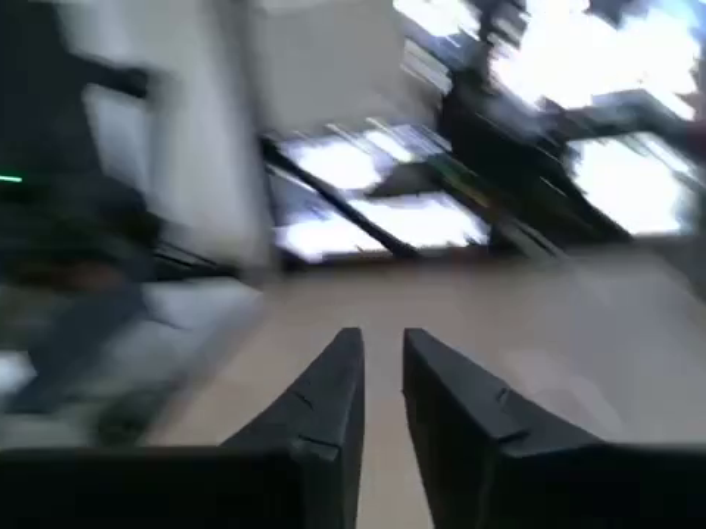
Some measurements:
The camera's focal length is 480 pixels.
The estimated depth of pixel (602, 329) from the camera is 0.510 metres.
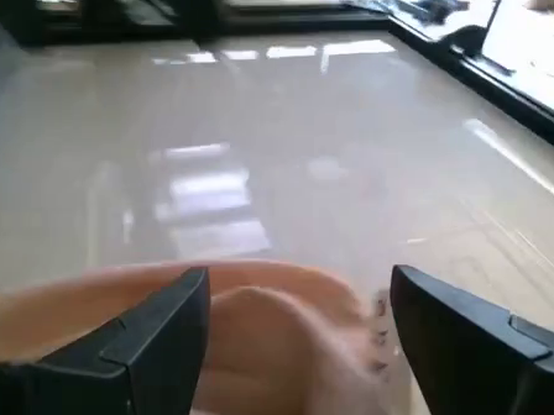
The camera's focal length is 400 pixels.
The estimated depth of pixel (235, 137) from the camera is 0.324 metres.
